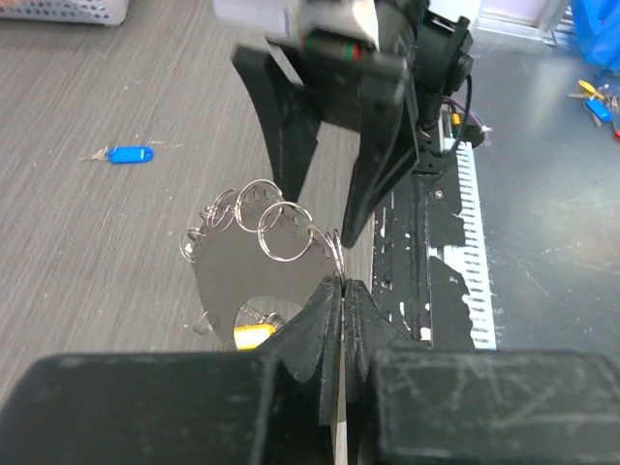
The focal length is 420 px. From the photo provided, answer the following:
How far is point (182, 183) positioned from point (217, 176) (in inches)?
1.53

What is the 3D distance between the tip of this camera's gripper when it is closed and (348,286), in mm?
17

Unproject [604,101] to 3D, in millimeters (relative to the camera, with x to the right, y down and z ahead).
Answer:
(466, -208, 619)

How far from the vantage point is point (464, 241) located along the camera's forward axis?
0.46 m

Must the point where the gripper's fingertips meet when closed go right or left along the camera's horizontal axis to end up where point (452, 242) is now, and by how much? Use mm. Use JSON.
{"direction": "right", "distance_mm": 152}

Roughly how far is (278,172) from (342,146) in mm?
277

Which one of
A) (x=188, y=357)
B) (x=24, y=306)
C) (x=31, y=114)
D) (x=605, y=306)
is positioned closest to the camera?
(x=188, y=357)

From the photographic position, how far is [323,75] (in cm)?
23.1

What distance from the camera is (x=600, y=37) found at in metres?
0.63

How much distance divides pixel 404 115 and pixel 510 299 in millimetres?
291

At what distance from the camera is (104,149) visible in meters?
0.50

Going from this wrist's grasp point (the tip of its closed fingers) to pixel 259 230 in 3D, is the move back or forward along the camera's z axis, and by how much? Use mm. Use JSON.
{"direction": "forward", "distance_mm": 43}

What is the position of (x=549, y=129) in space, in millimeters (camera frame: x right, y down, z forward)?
(350, -151, 579)

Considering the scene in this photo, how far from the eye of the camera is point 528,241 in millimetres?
471

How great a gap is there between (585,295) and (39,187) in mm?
605

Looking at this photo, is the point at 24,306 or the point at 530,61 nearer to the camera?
the point at 24,306

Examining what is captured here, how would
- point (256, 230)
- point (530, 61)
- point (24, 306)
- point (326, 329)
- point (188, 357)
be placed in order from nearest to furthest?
point (188, 357), point (326, 329), point (256, 230), point (24, 306), point (530, 61)

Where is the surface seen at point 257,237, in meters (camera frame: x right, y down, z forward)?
(-0.023, 0.002, 0.194)

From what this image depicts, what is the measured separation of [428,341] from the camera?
40.0 cm

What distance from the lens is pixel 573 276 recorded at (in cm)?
44.8

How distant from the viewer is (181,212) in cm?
46.4

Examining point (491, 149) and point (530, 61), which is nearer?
point (491, 149)

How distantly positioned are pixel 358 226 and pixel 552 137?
1.509 ft

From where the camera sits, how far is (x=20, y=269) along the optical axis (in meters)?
0.42

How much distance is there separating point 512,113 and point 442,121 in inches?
4.76

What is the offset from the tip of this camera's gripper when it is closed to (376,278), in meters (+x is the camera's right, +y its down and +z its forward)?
(0.059, 0.029, 0.286)

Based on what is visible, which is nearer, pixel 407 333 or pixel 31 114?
pixel 407 333
